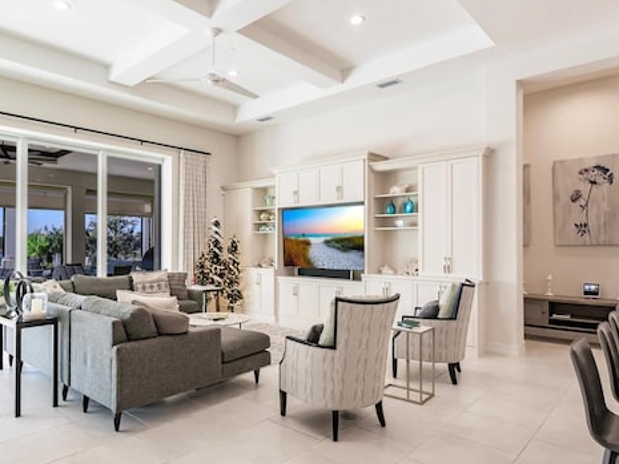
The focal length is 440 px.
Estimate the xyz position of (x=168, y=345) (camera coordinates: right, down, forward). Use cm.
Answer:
(-106, 85, 319)

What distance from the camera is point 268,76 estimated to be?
20.4 feet

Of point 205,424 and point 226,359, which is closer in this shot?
point 205,424

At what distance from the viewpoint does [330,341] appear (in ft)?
9.74

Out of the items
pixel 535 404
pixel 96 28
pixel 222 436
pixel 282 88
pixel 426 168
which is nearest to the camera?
pixel 222 436

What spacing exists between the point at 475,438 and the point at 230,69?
5.05m

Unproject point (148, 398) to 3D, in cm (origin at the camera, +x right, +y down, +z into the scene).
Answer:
(-116, 120, 305)

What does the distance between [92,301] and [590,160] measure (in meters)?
6.16

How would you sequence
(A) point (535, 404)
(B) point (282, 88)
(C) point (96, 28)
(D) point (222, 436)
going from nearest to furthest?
1. (D) point (222, 436)
2. (A) point (535, 404)
3. (C) point (96, 28)
4. (B) point (282, 88)

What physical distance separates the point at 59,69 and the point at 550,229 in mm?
6741

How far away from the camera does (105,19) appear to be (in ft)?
14.6

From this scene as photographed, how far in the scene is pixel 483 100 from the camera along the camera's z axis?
5625 millimetres

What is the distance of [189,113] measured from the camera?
693cm

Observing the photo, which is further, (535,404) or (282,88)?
(282,88)

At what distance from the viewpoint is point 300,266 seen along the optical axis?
6.97 m

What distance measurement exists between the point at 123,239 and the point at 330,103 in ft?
13.0

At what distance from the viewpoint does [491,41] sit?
4.85 metres

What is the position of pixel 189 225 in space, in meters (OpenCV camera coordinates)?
(-2.07, -0.11, 7.42)

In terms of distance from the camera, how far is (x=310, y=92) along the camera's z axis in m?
6.47

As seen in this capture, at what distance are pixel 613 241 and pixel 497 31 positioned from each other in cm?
314

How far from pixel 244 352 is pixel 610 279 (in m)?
4.89

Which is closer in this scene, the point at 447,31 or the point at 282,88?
the point at 447,31

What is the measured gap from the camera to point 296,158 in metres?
7.50
